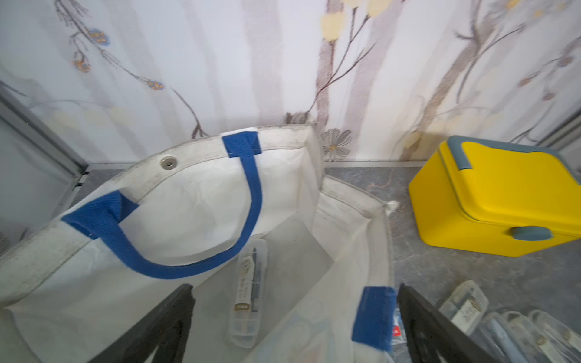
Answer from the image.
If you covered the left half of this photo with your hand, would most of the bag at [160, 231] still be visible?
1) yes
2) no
2) no
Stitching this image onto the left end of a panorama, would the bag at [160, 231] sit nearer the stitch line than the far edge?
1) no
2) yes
1) no
